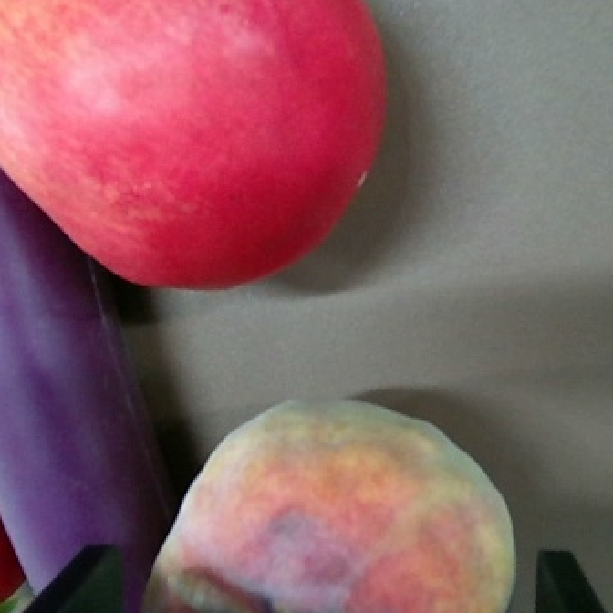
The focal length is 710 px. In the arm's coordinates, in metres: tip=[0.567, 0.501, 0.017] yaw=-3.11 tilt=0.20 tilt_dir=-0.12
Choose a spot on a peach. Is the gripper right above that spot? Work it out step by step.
Peach: at (331, 588)
Spot straight below the gripper: (335, 564)
Error right in the image ≈ 0.011 m
Error up in the image ≈ 0.016 m, ignoring height (the point only appears below the landing spot because of the viewpoint)
Image right, in the arm's axes = (cos(yaw), sin(yaw)) = (cos(-3.11), sin(-3.11)) = (-1.000, -0.032)
Image up, in the arm's axes = (-sin(yaw), cos(yaw)) = (0.032, -1.000)
Move = error right * image right + error up * image up = 0.011 * (-1.000, -0.032) + 0.016 * (0.032, -1.000) = (-0.010, -0.016) m
Goal = tip + move = (0.567, 0.501) + (-0.010, -0.016) = (0.557, 0.485) m
Distance to move = sqrt((-0.010)^2 + (-0.016)^2) = 0.019 m
Lined up (within 0.02 m)? 0.019 < 0.02, so yes
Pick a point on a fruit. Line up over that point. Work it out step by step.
Fruit: at (172, 75)
Spot straight below the gripper: (335, 564)
Error right in the image ≈ -0.011 m
Error up in the image ≈ 0.100 m
Image right, in the arm's axes = (cos(yaw), sin(yaw)) = (cos(-3.11), sin(-3.11)) = (-1.000, -0.032)
Image up, in the arm's axes = (-sin(yaw), cos(yaw)) = (0.032, -1.000)
Move = error right * image right + error up * image up = -0.011 * (-1.000, -0.032) + 0.100 * (0.032, -1.000) = (0.014, -0.100) m
Goal = tip + move = (0.567, 0.501) + (0.014, -0.100) = (0.581, 0.401) m
Distance to move = sqrt(0.014^2 + (-0.100)^2) = 0.101 m
Already lined up (within 0.02 m)? 0.101 >= 0.02, so no
